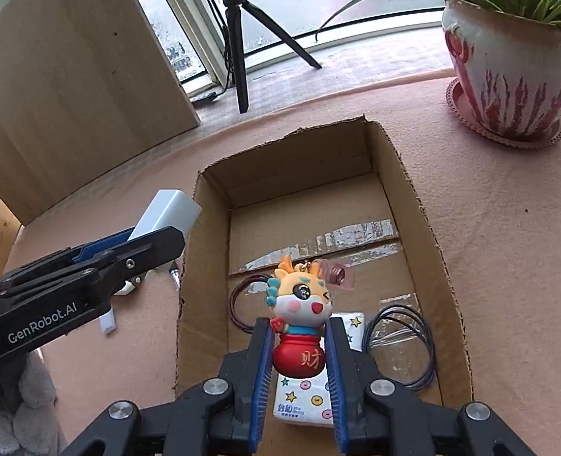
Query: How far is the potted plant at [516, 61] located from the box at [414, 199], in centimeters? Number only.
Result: 15.4
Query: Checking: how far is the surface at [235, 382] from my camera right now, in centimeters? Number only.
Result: 8.0
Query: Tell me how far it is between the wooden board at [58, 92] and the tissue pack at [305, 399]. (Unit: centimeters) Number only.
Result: 57.2
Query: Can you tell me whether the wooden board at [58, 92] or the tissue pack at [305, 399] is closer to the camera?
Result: tissue pack
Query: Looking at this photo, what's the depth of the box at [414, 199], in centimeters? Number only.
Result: 19.3
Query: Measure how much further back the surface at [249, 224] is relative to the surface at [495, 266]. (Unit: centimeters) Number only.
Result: 10.4
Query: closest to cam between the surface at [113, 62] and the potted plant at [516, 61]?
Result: potted plant at [516, 61]
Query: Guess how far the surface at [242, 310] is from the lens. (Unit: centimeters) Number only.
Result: 25.8
